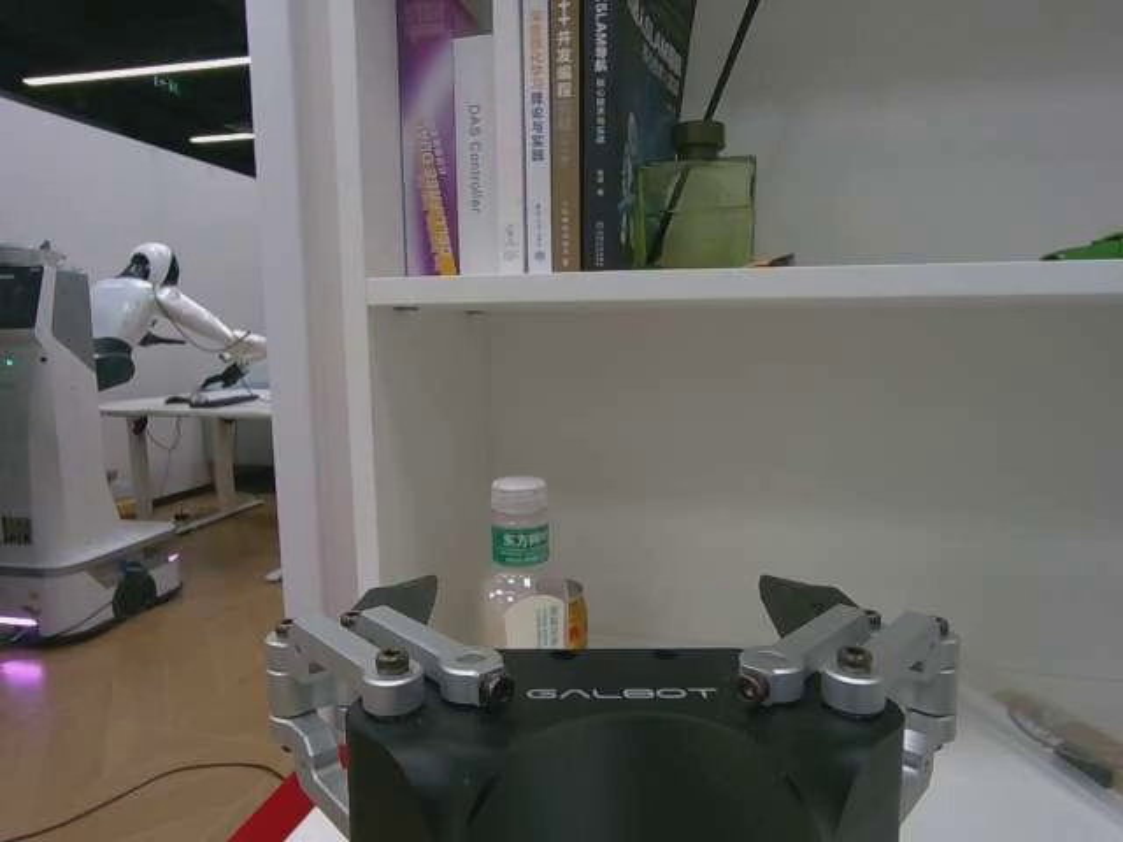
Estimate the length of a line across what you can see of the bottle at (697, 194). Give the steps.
Real span ≈ 8.4 cm
Edge pixels: (639, 194), (753, 194)
Span in pixels = 753 - 639 = 114 px
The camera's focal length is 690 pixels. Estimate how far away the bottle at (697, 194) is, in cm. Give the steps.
Depth = focal length · real span / span in pixels = 690 · 8.4 / 114 = 50.8 cm
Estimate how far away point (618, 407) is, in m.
0.677
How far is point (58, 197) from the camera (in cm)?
363.4
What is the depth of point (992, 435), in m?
0.602
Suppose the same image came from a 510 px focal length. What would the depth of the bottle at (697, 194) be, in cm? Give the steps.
Depth = focal length · real span / span in pixels = 510 · 8.4 / 114 = 37.6 cm
